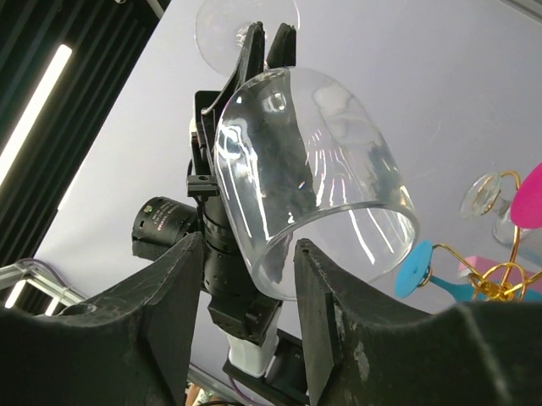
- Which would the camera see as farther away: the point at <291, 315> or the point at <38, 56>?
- The more distant is the point at <38, 56>.
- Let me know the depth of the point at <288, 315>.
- It's about 31.9 inches away.
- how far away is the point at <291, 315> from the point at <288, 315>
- 0.3 inches
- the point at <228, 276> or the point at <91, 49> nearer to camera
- Closer: the point at <228, 276>
